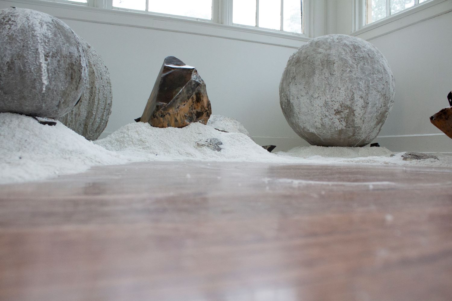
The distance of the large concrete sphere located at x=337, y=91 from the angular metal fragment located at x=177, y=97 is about eighty-three centimetres.
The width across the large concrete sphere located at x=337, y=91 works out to sixty centimetres.
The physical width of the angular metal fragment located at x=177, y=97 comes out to thirty-one centimetres.
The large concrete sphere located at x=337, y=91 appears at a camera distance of two hundred thirty-two centimetres.
